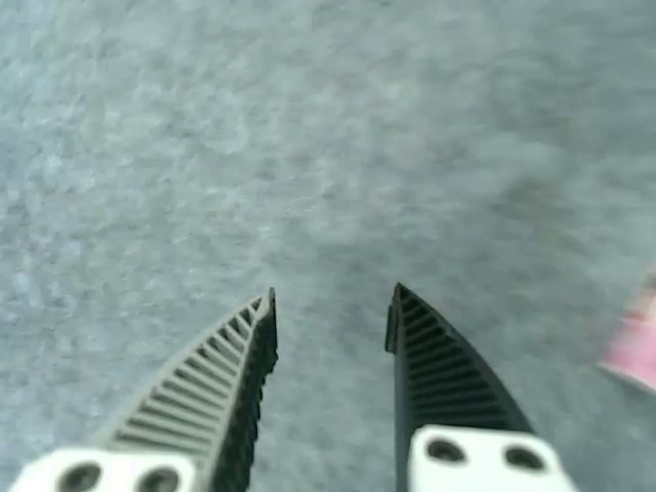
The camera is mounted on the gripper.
1. the camera and point (89, 291) more than 21 centimetres apart?
No.
2. Where along the depth axis is point (60, 206), counting from the camera?
Approximately 16.0 centimetres.
3. How far into the scene is point (19, 398), counting from the camera?
Approximately 15.7 centimetres.
4. I'd like the distance from the camera to point (371, 125).
Approximately 15.6 centimetres.
5. distance camera point (562, 99)
Approximately 15.3 centimetres.
